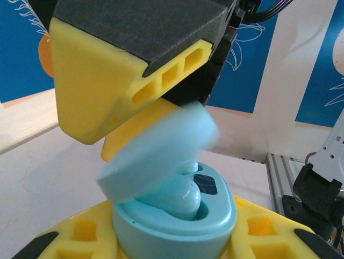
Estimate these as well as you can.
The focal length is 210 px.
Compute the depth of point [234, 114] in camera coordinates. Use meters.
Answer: Approx. 0.687 m.
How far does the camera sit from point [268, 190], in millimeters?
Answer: Approx. 531 mm.
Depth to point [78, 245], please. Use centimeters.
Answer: Approx. 5.9 cm.
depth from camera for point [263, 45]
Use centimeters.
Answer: Approx. 58.9 cm.
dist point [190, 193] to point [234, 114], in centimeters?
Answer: Approx. 65.7 cm.
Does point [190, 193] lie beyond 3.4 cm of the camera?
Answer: Yes.
